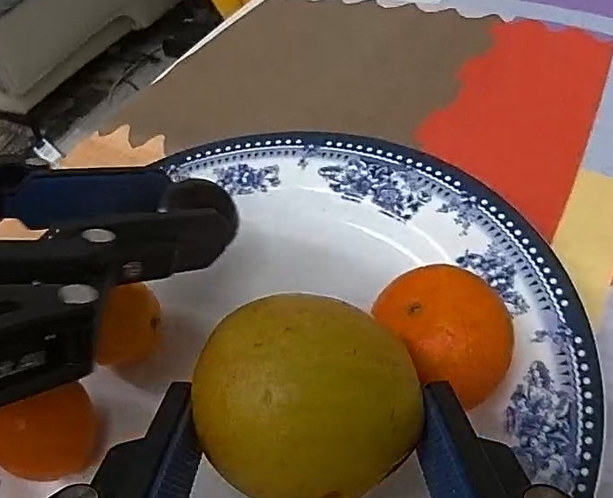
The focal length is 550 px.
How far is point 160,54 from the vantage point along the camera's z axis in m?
1.940

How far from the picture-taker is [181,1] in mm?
1961

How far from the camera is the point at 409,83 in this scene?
0.846ft

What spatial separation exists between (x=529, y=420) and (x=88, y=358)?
11.0 cm

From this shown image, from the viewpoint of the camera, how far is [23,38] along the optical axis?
144.6 centimetres

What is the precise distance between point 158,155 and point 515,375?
19.1 centimetres

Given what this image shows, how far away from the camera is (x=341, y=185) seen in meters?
0.204

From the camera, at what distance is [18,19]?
1.390 m

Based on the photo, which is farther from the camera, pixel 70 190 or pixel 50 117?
pixel 50 117

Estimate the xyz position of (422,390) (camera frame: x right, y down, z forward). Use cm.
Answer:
(2.4, 3.0, 11.1)

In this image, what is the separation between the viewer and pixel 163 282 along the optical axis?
197 mm

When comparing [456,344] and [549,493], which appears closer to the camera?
[549,493]

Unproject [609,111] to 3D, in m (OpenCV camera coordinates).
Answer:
(0.139, -0.063, 0.219)

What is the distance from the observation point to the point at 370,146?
20.8cm

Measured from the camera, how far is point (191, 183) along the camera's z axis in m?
0.174

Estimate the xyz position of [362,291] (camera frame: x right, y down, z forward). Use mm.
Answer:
(18, 14, 177)

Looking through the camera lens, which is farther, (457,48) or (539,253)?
(457,48)

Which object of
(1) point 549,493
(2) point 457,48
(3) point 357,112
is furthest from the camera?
(2) point 457,48

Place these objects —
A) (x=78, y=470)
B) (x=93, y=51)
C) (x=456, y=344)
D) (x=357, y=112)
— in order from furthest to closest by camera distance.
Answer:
(x=93, y=51)
(x=357, y=112)
(x=78, y=470)
(x=456, y=344)

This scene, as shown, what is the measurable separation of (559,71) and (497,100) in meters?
0.045

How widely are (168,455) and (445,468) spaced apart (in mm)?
50

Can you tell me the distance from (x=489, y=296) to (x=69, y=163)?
22.1 centimetres

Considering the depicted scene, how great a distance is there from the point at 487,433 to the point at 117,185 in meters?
0.134
